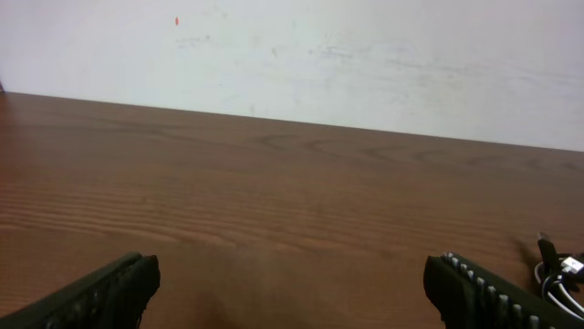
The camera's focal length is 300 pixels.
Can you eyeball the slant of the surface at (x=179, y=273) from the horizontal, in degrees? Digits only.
0
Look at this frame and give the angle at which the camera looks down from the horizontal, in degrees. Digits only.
32
